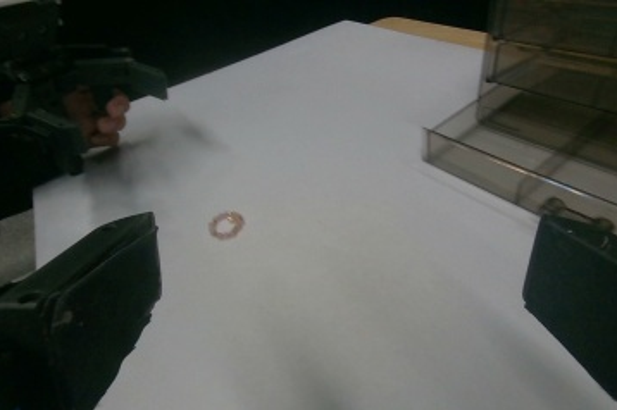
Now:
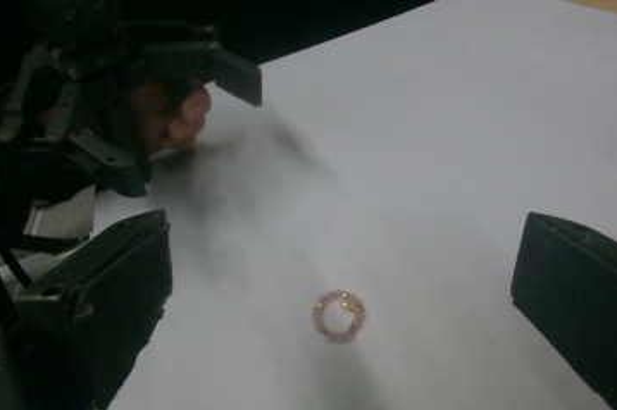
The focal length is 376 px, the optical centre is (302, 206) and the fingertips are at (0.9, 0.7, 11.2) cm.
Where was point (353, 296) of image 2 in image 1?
[236, 213]
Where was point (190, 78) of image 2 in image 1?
[112, 87]
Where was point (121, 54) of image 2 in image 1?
[58, 65]
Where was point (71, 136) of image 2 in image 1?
[29, 113]
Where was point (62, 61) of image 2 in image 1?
[14, 68]
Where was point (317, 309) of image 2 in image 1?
[211, 223]
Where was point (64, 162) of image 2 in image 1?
[21, 132]
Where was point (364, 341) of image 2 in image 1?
[242, 236]
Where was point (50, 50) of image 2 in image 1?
[2, 63]
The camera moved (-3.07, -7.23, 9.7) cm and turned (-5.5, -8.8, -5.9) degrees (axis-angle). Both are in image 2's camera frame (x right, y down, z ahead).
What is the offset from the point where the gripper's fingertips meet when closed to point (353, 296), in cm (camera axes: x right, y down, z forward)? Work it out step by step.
Match in image 1: (236, 213)
Lens distortion: small
Without the rotation = (236, 213) rotated by (5.5, 8.8, 5.9) degrees = (296, 173)
Parallax in y = 173 - 296 = -123 px
Pixels from centre = 173 - 206 = -33 px
Depth = (focal length · move down - pixels from centre · move ahead) / parallax = (376 · (-7.23) - (-33) · 9.7) / (-123) = (-2718.48 - (-320.1)) / (-123) = -2398.38 / (-123) = 19.5 cm
Right of the camera = (x - centre x) · depth / focal length = (353 - 302) · 19.5 / 376 = 2.6 cm
Down from the camera = (y - centre y) · depth / focal length = (296 - 206) · 19.5 / 376 = 4.7 cm
Offset = (right, down, depth) - fingertips = (2.6, 4.7, 19.5) - (0.9, 0.7, 11.2) = (1.7, 4.0, 8.3) cm
Between the fingers? no
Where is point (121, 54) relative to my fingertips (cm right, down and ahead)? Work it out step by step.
Match in image 1: (58, 65)
Lens distortion: small
Without the rotation = (58, 65) rotated by (5.5, 8.8, 5.9) degrees = (141, 15)
Parallax in y = 15 - 54 = -39 px
Pixels from centre = 15 - 206 = -191 px
Depth = (focal length · move down - pixels from centre · move ahead) / parallax = (376 · (-7.23) - (-191) · 9.7) / (-39) = (-2718.48 - (-1852.7)) / (-39) = -865.78 / (-39) = 22.2 cm
Right of the camera ≈ -10.9 cm
Down from the camera ≈ -9.1 cm
Offset = (right, down, depth) - fingertips = (-10.9, -9.1, 22.2) - (0.9, 0.7, 11.2) = (-11.8, -9.8, 11.0) cm
Between the fingers? no
